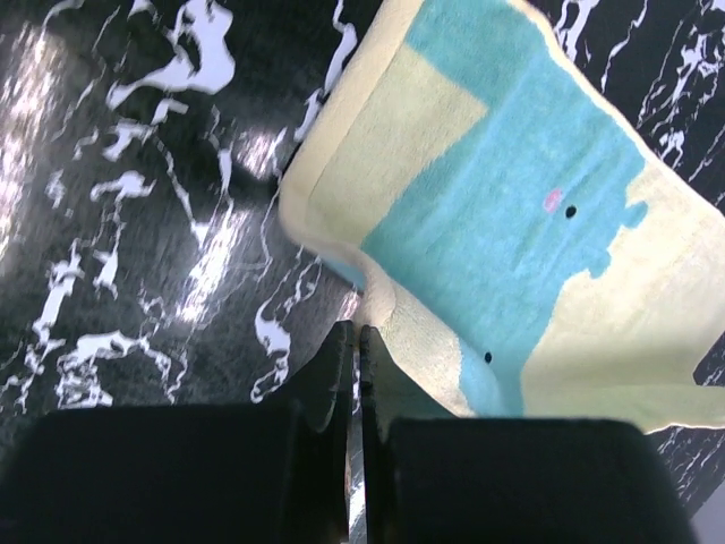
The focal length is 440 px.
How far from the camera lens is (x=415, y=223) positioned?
0.243 m

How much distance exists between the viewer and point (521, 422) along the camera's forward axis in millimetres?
33

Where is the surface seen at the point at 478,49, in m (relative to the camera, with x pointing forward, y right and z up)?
(0.211, 0.055, 0.109)

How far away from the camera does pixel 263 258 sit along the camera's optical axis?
0.218 metres

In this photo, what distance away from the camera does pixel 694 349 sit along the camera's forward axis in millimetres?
435

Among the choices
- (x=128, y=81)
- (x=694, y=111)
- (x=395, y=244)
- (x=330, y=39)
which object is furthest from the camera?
(x=694, y=111)

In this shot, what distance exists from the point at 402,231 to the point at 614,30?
0.531ft

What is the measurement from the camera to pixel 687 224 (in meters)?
0.342

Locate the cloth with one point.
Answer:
(510, 227)

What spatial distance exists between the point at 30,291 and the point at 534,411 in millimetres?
333

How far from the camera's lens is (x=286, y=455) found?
3.4 centimetres

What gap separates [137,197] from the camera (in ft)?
0.603

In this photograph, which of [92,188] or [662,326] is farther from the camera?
[662,326]

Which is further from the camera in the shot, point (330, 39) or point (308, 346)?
point (308, 346)

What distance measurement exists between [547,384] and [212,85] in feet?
1.041

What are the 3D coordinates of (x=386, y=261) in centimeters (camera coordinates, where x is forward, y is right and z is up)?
(24.6, 1.3, 0.8)

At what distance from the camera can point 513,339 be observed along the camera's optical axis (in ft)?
1.041

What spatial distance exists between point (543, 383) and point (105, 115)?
0.335m
